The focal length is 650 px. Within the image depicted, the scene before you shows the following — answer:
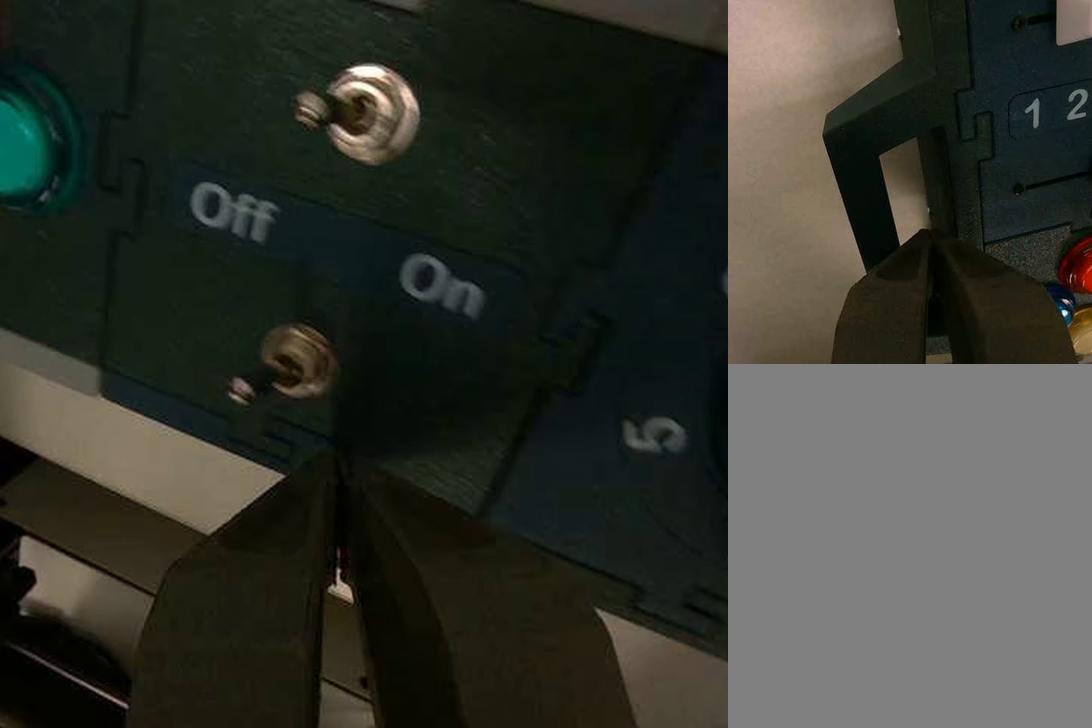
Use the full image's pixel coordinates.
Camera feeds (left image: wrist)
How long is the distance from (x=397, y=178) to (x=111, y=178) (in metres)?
0.063

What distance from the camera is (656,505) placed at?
14.0 centimetres

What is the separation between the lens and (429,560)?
0.087 metres

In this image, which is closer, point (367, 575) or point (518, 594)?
point (518, 594)

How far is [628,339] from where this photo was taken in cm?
12.7

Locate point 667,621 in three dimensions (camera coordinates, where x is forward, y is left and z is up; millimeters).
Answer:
(150, -67, -57)

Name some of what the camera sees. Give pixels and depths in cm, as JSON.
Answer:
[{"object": "back-row twin toggle", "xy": [365, 111], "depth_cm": 11.9}, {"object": "bottom switch", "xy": [293, 366], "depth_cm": 14.4}]

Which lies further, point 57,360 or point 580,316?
point 57,360

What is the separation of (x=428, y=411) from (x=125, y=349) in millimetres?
75

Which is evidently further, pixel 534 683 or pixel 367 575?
pixel 367 575

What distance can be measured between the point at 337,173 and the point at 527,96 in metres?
0.037

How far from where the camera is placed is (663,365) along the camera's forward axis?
12.8cm

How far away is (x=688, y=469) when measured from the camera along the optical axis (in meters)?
0.135

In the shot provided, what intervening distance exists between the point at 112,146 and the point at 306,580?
10.2 cm

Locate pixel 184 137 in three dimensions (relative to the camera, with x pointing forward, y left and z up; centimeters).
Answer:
(12.9, 3.7, 4.7)

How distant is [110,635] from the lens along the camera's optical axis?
0.442 meters

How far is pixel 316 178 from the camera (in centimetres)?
12.8

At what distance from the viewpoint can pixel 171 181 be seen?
134 mm
